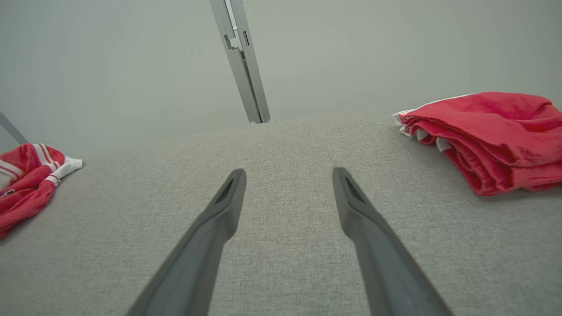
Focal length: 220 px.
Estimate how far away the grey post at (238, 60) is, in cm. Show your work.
True size ≈ 8.0 cm
Edges: (229, 63), (255, 56)
Apparent size = √((255 - 229)² + (63 - 56)²) = 27 px
Distance from the camera = focal length · true size / apparent size = 220 · 8.0 / 27 = 65.2 cm
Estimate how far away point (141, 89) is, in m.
0.696
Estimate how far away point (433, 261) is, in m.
0.154
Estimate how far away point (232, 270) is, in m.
0.177
